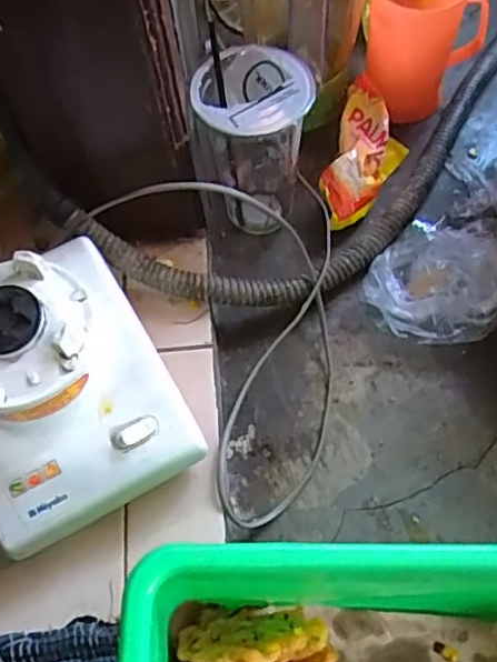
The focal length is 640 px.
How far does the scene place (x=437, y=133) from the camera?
24.24 inches

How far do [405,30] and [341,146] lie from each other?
0.109 metres

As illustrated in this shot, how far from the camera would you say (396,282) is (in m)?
0.561

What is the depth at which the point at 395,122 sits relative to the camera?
0.635 metres

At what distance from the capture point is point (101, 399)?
431 mm

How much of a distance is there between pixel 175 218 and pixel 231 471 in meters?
0.210

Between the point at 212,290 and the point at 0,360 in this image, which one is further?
the point at 212,290

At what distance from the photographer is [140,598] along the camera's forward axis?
1.046ft

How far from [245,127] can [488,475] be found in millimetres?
325

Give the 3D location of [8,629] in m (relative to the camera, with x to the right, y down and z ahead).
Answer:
(-0.163, 0.203, 0.438)

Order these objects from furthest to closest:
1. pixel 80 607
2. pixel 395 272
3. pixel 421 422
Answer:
pixel 395 272
pixel 421 422
pixel 80 607

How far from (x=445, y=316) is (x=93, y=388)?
0.941 feet

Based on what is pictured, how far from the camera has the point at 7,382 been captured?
0.390 meters

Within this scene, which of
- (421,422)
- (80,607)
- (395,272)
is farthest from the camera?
(395,272)

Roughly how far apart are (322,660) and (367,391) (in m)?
0.217

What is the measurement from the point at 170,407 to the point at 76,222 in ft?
0.574

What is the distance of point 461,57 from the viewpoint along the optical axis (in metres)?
0.621

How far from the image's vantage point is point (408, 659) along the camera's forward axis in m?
0.424

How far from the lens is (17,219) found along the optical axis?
1.940 feet

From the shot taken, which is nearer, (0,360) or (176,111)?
(0,360)

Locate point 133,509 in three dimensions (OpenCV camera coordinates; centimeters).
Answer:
(-8.2, 12.8, 46.0)

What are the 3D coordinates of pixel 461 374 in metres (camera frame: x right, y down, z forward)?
(0.178, 0.037, 0.532)

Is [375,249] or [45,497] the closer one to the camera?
[45,497]
